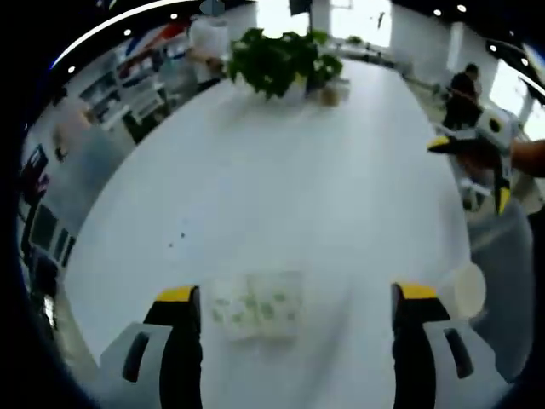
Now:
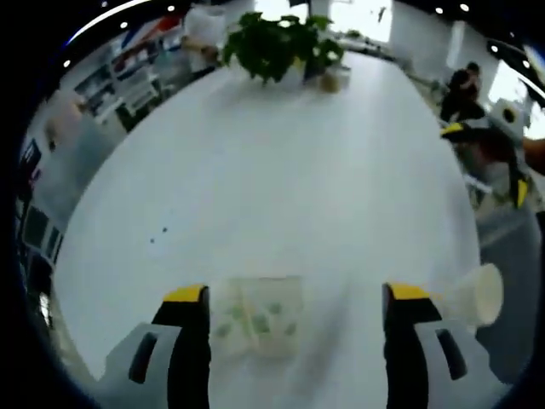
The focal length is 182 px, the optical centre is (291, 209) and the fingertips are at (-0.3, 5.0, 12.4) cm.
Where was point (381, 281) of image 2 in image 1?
[388, 280]
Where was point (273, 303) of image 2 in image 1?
[278, 294]
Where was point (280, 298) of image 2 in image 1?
[284, 289]
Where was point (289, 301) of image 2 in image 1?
[292, 292]
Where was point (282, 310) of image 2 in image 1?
[286, 299]
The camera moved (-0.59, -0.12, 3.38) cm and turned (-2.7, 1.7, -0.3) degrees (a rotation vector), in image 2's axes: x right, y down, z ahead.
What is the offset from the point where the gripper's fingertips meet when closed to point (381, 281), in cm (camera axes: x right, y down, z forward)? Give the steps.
In image 1: (388, 280)
Lens distortion: large, but it has little effect on this depth
Without the rotation = (388, 280) rotated by (2.7, -1.7, 0.3) degrees = (379, 270)
Parallax in y = 270 − 281 = -11 px
Pixels from centre = 270 − 209 = 61 px
Depth = (focal length × move down − pixels from centre × move ahead) ÷ parallax = (182 × (-0.12) − 61 × 3.38) ÷ (-11) = (-21.84 − 206.18) ÷ (-11) = -228.02 ÷ (-11) = 20.7 cm
Right of the camera ≈ 12.0 cm
Down from the camera ≈ 9.6 cm
From the fingertips = (right, down, depth) − fingertips = (12.0, 9.6, 20.7) − (-0.3, 5.0, 12.4) = (12.3, 4.6, 8.3) cm
If I closed now, would that point be between the fingertips? no
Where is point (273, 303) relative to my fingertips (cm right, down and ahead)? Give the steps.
In image 1: (278, 294)
Lens distortion: too large to triangulate
Estimated depth ≈ 15.3 cm
Right of the camera ≈ -1.6 cm
Down from the camera ≈ 8.8 cm
From the fingertips = (right, down, depth) − fingertips = (-1.6, 8.8, 15.3) − (-0.3, 5.0, 12.4) = (-1.3, 3.8, 2.9) cm
If I closed now, would that point be between the fingertips? no
